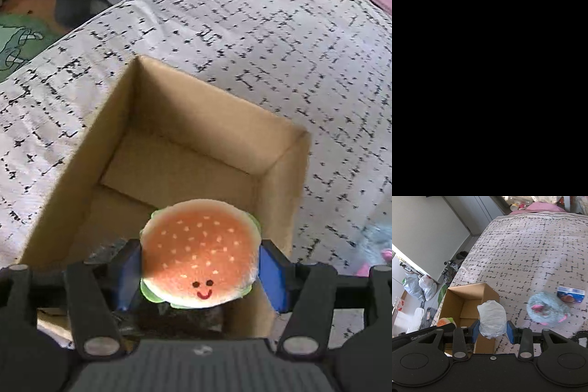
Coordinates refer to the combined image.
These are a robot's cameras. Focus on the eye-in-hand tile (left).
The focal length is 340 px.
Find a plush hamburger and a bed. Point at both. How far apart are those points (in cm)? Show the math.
Plush hamburger: pixel (201, 253), depth ≈ 13.1 cm
Bed: pixel (297, 22), depth ≈ 48.9 cm
Difference in the image plane ≈ 30.2 cm
Depth difference = 48.9 - 13.1 = 35.8 cm
Straight-line distance = √(difference in the image plane² + depth difference²) = √(30.2² + 35.8²) = 46.8 cm
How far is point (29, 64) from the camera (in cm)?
32.1
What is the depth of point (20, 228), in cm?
25.6
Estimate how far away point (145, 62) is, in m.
0.252
